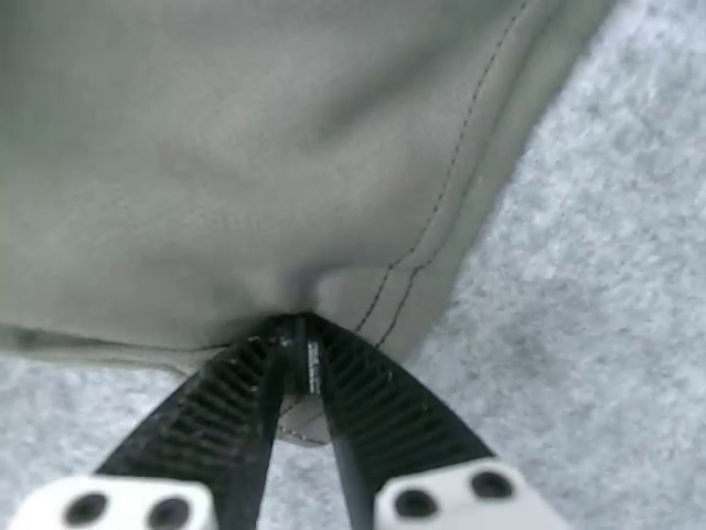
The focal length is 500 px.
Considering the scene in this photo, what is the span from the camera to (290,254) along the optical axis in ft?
0.39

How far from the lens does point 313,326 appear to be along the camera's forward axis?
0.12 meters

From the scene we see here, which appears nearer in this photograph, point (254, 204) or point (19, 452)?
point (254, 204)

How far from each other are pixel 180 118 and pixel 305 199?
32 mm

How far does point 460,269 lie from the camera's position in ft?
0.40

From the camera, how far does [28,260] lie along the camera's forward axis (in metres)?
0.12

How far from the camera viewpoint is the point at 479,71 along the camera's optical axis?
10.5cm

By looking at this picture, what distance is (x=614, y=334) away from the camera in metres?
0.13

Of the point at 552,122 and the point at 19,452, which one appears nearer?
the point at 552,122

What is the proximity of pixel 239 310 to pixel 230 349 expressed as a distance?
0.046 feet

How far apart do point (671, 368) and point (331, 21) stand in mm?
120

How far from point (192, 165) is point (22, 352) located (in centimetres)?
6.6

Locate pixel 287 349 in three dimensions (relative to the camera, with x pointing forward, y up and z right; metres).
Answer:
(0.120, -0.022, -0.014)

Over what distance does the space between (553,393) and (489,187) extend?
0.06 m

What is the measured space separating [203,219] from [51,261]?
37 millimetres

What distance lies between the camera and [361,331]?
126 mm

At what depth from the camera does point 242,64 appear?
0.10 meters

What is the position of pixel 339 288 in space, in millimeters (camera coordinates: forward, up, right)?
(123, -7, -2)

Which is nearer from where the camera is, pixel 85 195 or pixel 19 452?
pixel 85 195

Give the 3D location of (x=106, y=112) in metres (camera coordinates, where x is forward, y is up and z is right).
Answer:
(0.109, 0.032, -0.052)

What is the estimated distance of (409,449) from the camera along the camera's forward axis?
89 millimetres
